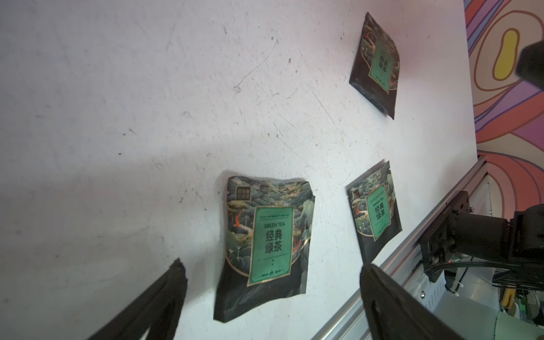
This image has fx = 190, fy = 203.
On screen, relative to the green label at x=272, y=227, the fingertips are lower.
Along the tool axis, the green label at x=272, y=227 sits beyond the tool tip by 1.7 inches.
